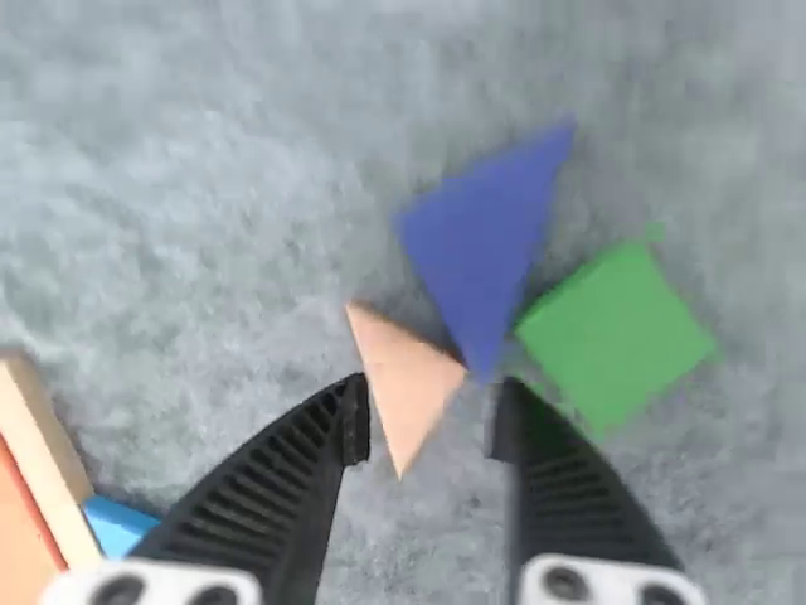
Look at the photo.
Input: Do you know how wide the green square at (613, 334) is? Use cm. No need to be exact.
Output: 4 cm.
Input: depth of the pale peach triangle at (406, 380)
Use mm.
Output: 149 mm.
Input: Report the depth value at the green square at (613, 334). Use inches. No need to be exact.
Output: 5 in.
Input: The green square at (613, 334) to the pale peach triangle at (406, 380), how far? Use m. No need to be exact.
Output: 0.05 m.
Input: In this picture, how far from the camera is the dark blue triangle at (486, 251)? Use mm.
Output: 141 mm.
